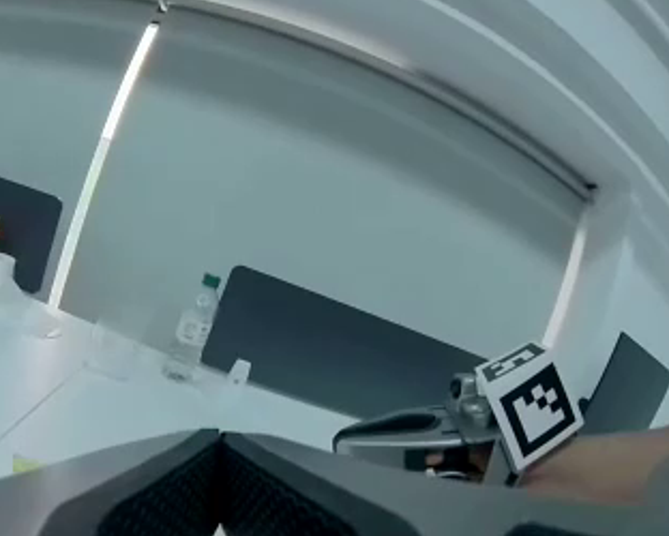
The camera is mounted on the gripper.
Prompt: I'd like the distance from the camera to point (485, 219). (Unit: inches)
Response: around 45.3in

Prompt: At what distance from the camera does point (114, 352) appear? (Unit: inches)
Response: around 18.0in

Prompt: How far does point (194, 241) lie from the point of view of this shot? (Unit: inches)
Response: around 34.7in

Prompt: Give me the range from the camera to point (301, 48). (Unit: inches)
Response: around 37.0in

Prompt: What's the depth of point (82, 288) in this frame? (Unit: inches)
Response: around 31.0in

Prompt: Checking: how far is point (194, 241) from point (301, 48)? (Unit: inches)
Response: around 27.8in

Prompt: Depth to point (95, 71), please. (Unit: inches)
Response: around 29.5in

